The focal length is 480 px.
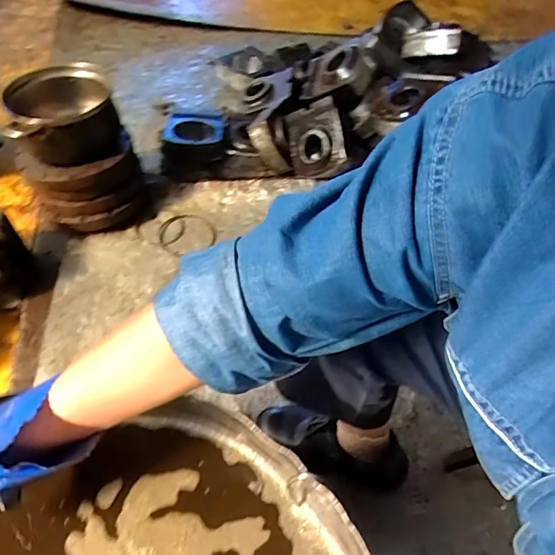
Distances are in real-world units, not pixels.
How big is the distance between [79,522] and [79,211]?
2.406 ft

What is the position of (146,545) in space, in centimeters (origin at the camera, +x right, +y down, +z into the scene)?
(-14.3, 29.3, 51.9)

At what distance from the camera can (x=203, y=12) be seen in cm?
238.8

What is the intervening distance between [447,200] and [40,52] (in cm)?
182.4

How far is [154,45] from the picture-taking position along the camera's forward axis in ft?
5.768

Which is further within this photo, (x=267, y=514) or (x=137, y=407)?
(x=267, y=514)

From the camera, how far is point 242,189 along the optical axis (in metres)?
1.271

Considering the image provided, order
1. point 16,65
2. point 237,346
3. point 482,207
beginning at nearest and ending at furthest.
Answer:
1. point 482,207
2. point 237,346
3. point 16,65

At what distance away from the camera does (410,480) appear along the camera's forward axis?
86.8cm

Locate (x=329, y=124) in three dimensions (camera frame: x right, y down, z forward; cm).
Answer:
(14.1, -41.6, 129.7)

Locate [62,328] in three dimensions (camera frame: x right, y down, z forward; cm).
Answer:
(-44.4, 10.5, 98.0)

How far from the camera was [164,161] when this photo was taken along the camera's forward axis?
125.9 cm

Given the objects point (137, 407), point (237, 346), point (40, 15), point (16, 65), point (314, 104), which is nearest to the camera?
point (237, 346)

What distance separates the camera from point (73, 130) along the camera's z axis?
3.323ft

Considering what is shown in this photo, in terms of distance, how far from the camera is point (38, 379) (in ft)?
2.956

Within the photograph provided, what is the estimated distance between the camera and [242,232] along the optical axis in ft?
4.033

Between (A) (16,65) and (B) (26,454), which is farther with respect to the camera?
(A) (16,65)

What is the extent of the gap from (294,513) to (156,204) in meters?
0.868

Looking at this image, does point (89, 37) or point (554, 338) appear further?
point (89, 37)

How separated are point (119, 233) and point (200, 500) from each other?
2.446 ft

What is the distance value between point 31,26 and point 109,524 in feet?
5.939

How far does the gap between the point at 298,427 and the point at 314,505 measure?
306 mm

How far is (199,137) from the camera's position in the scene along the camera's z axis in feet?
4.295
